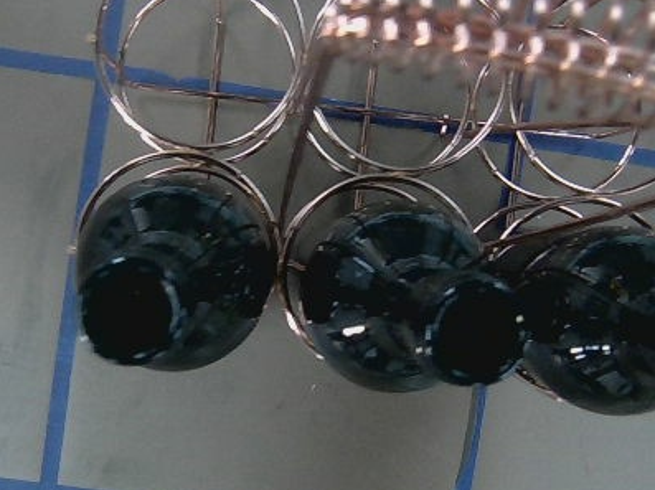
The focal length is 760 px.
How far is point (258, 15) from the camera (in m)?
0.425
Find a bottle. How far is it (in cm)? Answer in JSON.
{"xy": [175, 266], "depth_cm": 18.4}
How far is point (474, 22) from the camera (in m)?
0.117
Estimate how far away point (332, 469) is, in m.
0.443
